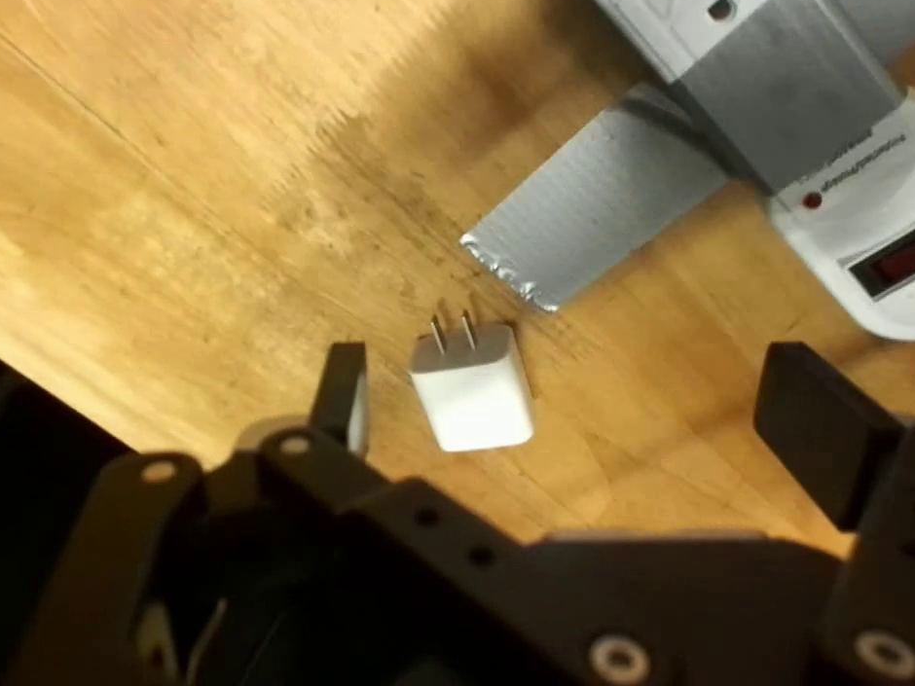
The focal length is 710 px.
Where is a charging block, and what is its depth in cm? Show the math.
Pixel: (475, 402)
Edges: (461, 319), (479, 450)
Size in pixels = sqrt((479 - 461)^2 + (450 - 319)^2) = 132 px
Actual size: about 5.4 cm
Depth = focal length * actual size / size in pixels = 710 * 5.4 / 132 = 29.0 cm
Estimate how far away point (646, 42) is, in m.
0.197
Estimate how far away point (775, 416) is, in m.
0.153
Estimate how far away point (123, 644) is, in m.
0.075
